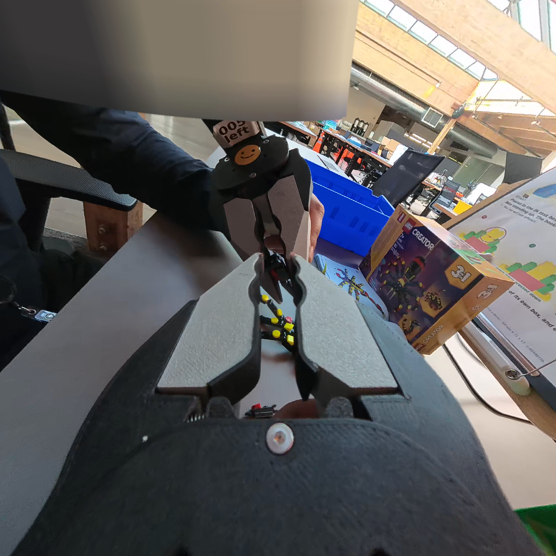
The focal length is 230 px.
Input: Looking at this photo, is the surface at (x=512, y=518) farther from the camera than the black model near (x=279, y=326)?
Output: no
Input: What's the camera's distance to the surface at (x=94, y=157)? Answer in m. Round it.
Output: 0.33
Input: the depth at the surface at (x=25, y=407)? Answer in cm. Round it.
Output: 14
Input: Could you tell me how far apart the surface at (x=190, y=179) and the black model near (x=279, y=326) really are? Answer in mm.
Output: 236
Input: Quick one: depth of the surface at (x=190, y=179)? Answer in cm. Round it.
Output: 32
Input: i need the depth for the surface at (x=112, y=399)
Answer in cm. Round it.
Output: 6
